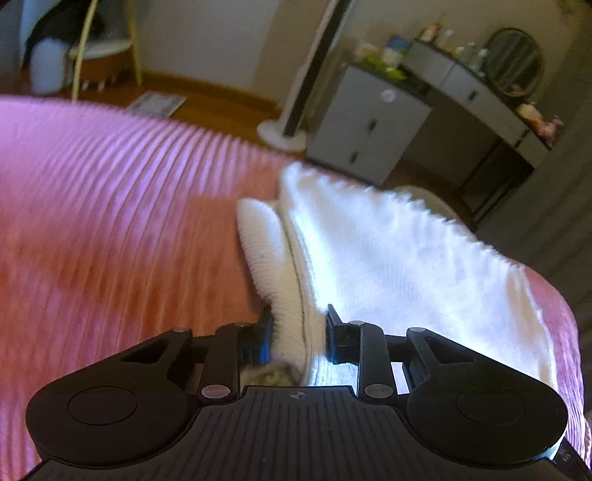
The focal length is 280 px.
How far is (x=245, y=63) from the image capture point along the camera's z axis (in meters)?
1.313

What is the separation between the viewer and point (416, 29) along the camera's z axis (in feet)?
3.213

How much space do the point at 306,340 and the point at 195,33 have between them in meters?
1.705

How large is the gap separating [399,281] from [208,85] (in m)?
1.643

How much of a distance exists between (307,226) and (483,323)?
222 millimetres

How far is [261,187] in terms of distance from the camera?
0.261 metres

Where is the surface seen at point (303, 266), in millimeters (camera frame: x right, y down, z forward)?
(4, 13, 164)

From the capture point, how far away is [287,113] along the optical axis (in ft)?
4.134

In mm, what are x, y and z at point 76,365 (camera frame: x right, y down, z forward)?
(-129, 71, 112)

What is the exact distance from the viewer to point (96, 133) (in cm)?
23.2

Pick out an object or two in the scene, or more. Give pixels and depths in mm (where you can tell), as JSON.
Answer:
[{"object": "round mirror", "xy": [514, 59]}, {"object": "pink ribbed bedspread", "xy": [110, 221], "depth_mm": 179}, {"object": "white ribbed knit garment", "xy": [400, 255], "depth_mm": 251}, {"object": "grey cabinet", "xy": [366, 125], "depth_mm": 1090}, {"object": "tall white tower fan", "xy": [306, 74], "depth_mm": 1092}]

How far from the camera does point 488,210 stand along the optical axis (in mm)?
1402

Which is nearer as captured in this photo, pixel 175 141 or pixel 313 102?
pixel 175 141

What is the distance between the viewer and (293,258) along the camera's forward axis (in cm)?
17.1

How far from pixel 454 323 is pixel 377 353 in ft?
0.640

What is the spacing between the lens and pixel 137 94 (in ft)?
4.025

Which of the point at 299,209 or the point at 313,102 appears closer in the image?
the point at 299,209

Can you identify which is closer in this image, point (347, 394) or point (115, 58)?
point (347, 394)
